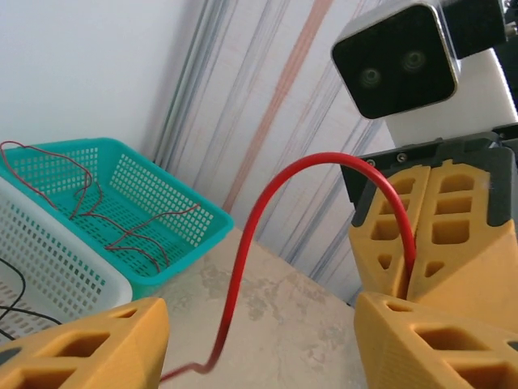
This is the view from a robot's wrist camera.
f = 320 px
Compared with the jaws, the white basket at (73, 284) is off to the left.
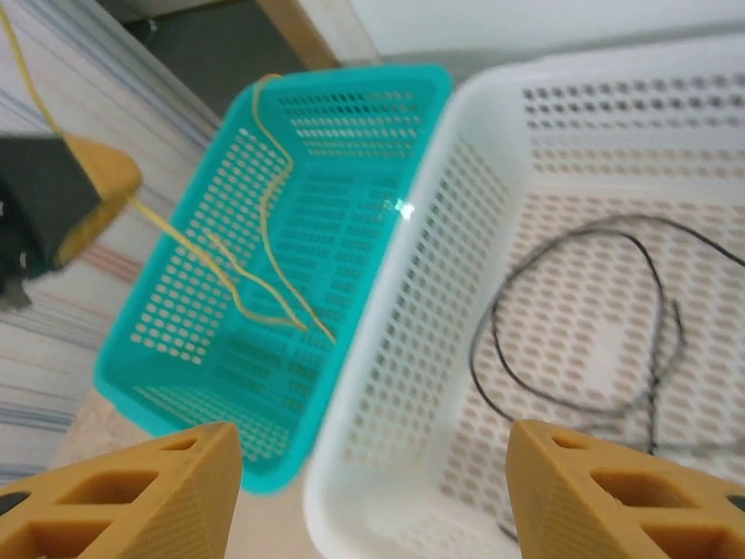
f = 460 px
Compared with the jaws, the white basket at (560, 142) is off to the right.
